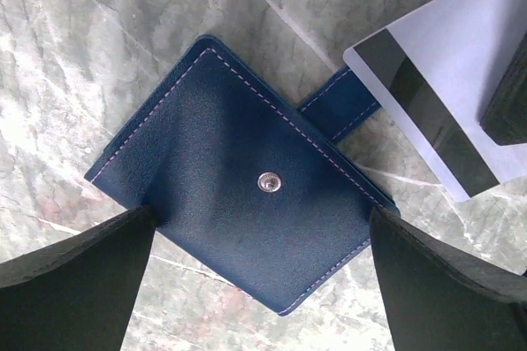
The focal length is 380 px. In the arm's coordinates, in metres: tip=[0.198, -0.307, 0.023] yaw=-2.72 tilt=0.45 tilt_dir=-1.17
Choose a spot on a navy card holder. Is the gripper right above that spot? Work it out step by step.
Navy card holder: at (217, 157)
Going straight down, the gripper lands at: (259, 213)
Offset right in the picture: about -0.016 m
Offset up in the picture: about 0.024 m
Picture right, in the arm's axes = (cos(yaw), sin(yaw)) = (cos(-2.72), sin(-2.72)) = (-0.912, -0.409)
Picture up, in the arm's axes = (-sin(yaw), cos(yaw)) = (0.409, -0.912)
Move = offset right * picture right + offset up * picture up = -0.016 * (-0.912, -0.409) + 0.024 * (0.409, -0.912) = (0.024, -0.015) m
Goal = tip + move = (0.198, -0.307) + (0.024, -0.015) = (0.222, -0.322) m
Length of the move = sqrt(0.024^2 + (-0.015)^2) = 0.028 m
Lined up (within 0.02 m)? 0.028 >= 0.02, so no
